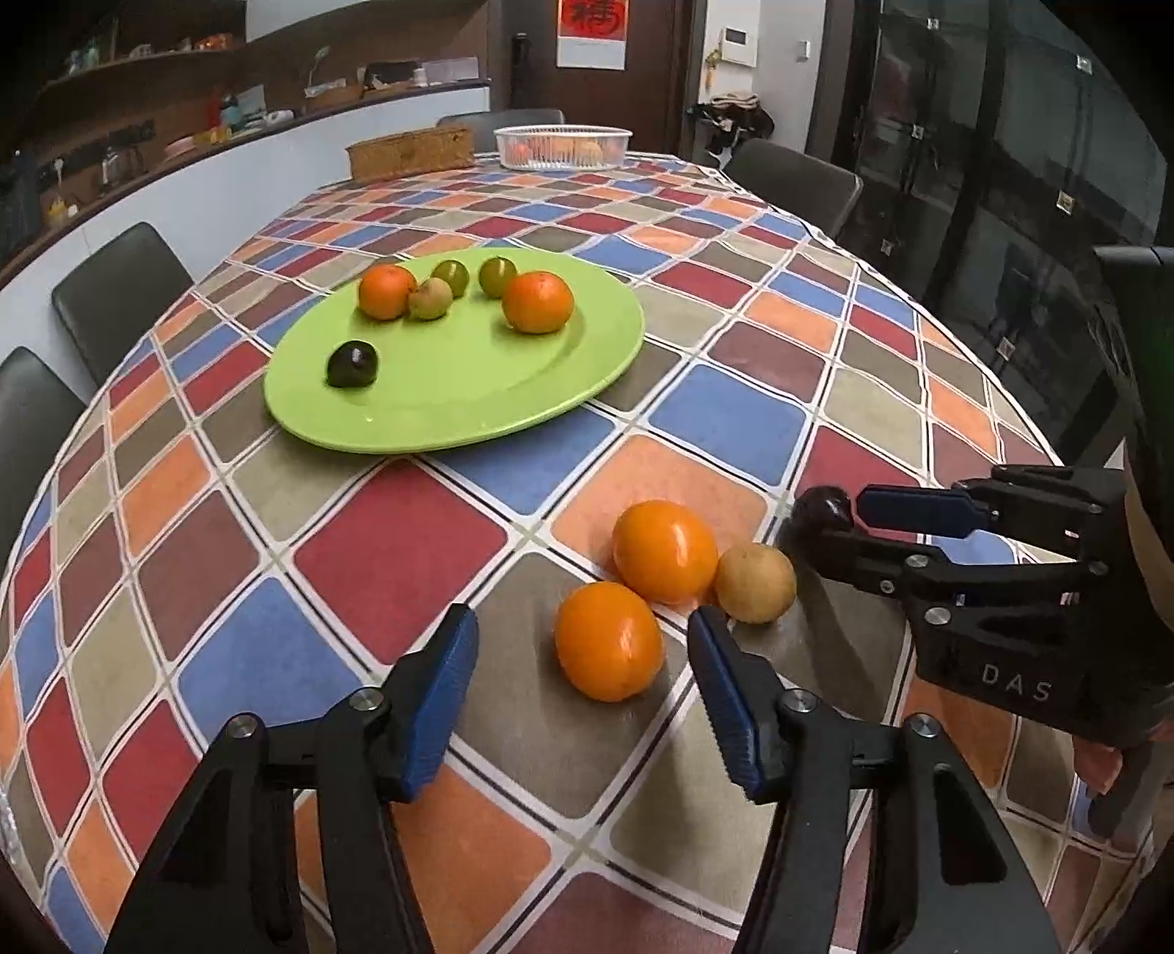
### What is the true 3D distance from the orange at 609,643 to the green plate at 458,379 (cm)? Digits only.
16

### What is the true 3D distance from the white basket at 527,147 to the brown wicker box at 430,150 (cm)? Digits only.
21

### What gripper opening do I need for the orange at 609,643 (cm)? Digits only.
3

